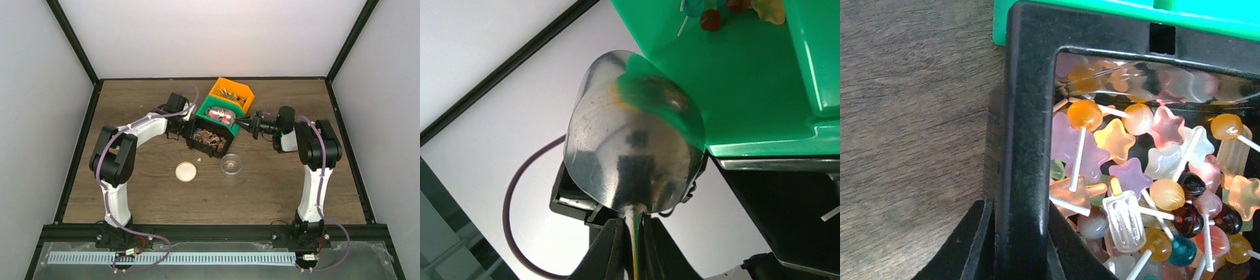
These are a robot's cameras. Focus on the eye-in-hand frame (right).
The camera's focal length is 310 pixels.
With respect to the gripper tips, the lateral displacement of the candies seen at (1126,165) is 5cm to the right.
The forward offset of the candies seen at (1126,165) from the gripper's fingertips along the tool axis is 4cm.
